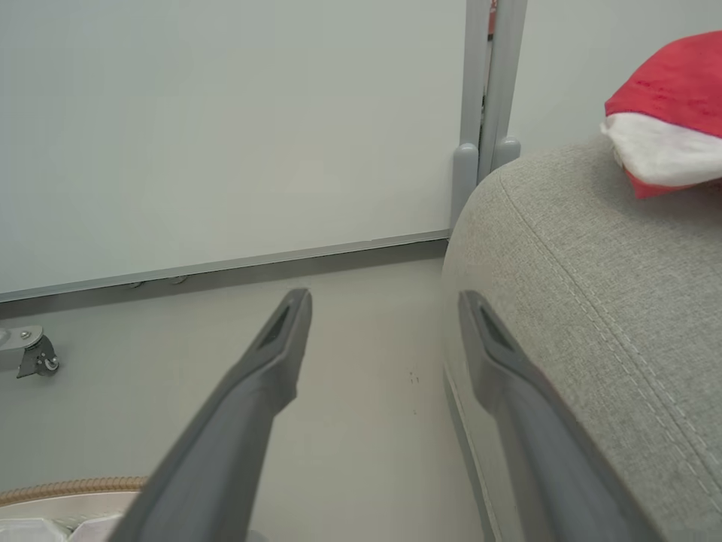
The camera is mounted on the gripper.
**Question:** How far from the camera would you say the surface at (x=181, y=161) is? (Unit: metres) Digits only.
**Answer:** 0.567

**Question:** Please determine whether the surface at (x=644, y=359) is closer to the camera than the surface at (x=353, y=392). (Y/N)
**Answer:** Y

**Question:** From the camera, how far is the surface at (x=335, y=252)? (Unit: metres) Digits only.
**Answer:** 0.702

